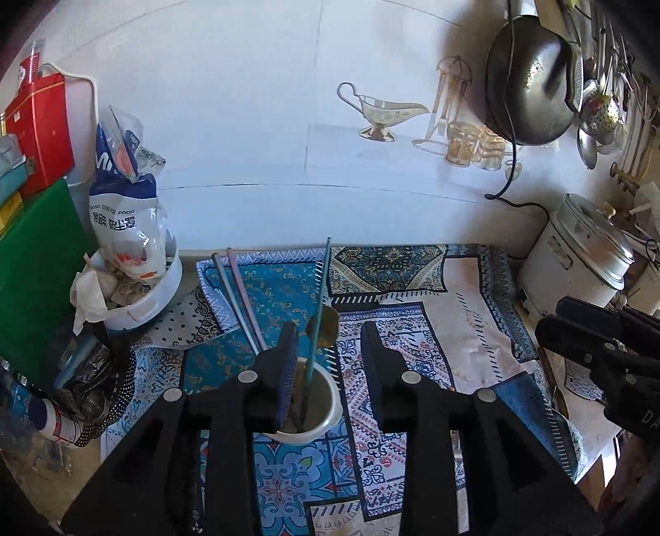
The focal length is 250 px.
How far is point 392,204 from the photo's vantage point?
0.404 metres

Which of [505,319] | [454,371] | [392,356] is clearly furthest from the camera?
[505,319]

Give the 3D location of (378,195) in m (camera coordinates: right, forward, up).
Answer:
(0.077, 0.389, 0.112)

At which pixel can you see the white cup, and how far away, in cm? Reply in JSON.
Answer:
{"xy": [325, 416], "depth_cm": 20.7}

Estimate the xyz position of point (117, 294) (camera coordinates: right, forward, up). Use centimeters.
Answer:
(-32.7, 28.5, -4.4)

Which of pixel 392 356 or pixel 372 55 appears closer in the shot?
pixel 392 356

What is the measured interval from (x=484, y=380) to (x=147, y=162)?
580mm

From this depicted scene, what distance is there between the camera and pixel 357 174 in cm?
36.1

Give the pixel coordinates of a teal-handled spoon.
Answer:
(319, 309)

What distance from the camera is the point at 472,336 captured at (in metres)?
0.394

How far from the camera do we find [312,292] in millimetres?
436

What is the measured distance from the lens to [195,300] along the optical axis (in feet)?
1.239

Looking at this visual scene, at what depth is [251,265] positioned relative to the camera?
43.2 centimetres

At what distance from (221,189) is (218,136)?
84mm

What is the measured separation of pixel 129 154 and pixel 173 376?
0.965ft

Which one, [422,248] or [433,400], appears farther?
[422,248]

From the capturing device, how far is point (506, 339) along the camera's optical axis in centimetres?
38.3

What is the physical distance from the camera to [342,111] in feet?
0.956

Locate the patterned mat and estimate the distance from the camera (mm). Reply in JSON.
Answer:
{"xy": [454, 313], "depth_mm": 429}

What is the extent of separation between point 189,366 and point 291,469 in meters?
0.201
